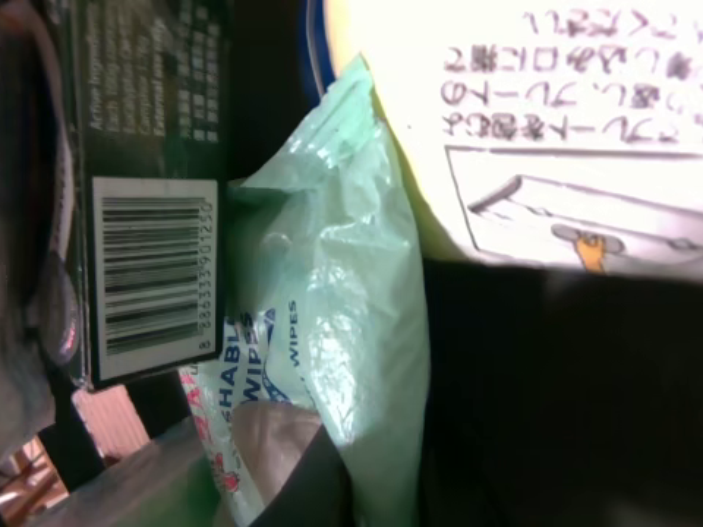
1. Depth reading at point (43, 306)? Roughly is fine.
About 79 millimeters.
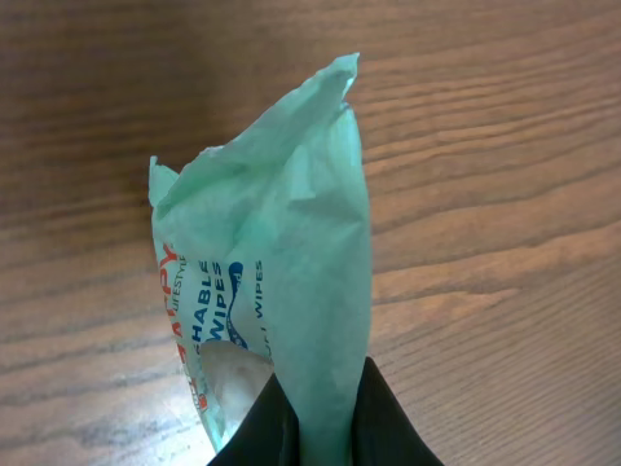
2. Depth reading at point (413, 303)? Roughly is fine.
About 197 millimeters.
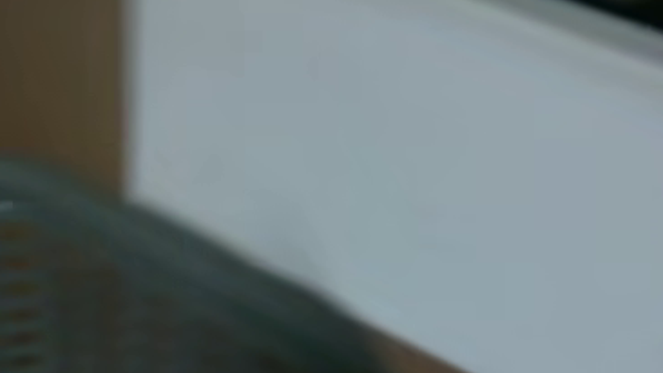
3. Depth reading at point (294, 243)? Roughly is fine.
About 662 millimeters.
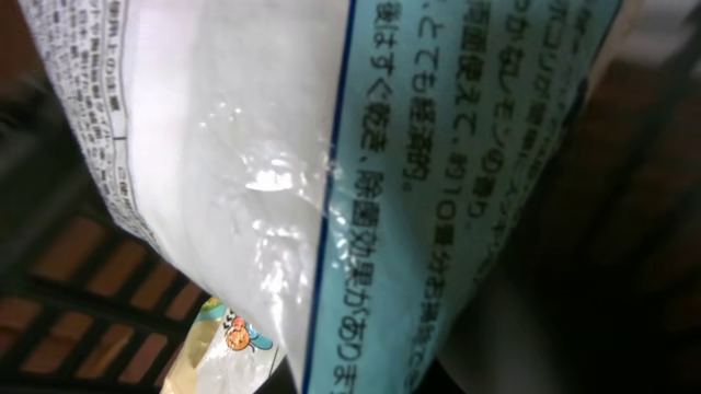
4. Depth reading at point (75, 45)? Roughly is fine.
About 79 millimeters.
